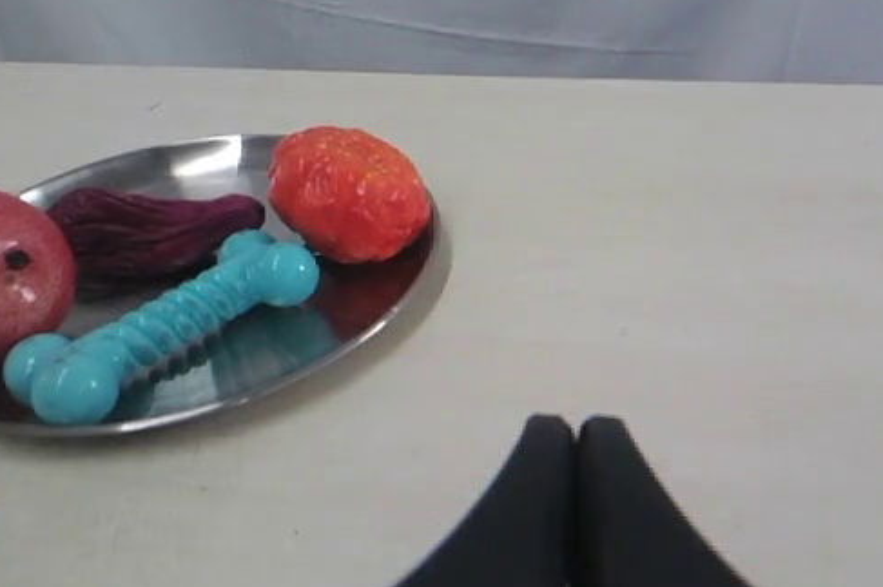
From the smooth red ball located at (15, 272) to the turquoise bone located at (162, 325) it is 6.6 centimetres.
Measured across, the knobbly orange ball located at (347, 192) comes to 8.4 centimetres.
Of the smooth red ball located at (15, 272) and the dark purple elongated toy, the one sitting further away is the dark purple elongated toy.
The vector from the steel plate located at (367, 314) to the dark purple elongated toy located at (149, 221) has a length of 12.6 centimetres.
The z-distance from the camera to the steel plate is 43.8 centimetres.
